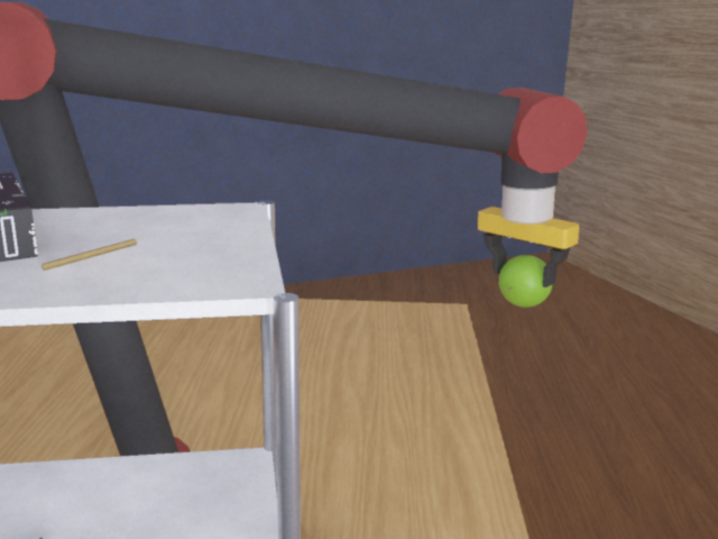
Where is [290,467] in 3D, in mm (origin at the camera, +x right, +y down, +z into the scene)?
(-34, 97, 368)

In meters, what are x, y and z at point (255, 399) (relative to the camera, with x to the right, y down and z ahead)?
(-0.196, 0.244, 1.418)

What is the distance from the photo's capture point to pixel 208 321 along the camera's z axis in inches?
69.14

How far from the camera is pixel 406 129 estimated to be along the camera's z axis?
2.967 ft

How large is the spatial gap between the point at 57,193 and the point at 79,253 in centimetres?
44.5

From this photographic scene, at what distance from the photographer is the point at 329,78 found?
2.819 ft

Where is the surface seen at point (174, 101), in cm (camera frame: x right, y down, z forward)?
(-20.2, -18.4, 81.9)

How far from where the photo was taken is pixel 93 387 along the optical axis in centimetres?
144.2

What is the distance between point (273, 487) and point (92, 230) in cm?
21.6

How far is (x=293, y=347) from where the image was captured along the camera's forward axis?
34.8 centimetres

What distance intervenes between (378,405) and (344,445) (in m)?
0.15

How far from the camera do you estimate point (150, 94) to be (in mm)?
807

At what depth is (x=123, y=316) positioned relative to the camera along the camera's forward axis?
33.4 centimetres

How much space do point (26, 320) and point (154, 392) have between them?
0.62 m

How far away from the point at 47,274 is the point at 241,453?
0.25m

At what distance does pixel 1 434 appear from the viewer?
127.9cm

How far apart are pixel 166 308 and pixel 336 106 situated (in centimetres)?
56.8

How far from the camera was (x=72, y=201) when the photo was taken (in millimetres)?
812
